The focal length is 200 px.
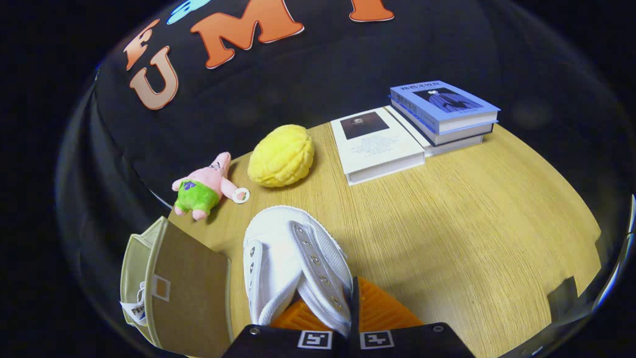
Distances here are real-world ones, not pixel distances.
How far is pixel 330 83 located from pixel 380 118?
27.4 centimetres

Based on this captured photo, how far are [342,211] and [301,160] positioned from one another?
6.08 inches

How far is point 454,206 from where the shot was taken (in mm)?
268

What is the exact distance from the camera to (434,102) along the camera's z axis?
36.1 centimetres

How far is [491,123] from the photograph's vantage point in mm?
291

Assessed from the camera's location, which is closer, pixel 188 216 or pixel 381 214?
pixel 381 214

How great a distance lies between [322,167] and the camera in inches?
18.74

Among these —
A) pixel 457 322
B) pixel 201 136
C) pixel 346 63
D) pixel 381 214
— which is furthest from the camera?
pixel 201 136

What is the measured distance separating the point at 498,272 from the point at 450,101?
396 millimetres

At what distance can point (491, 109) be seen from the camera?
27.5 cm

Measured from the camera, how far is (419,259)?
22.7cm

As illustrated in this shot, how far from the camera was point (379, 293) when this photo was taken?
0.104m

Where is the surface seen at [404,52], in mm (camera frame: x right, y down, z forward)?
(285, -542, 545)

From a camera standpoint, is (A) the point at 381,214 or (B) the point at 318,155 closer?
(A) the point at 381,214

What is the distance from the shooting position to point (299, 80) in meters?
0.641

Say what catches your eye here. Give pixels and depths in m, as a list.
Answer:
- wooden table (471,224): 0.231 m
- white book (376,144): 0.418 m
- pink star-shaped plush toy (206,187): 0.477 m

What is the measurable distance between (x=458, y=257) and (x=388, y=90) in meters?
0.690

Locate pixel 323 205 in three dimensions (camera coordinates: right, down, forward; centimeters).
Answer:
(1.0, 5.8, 37.9)
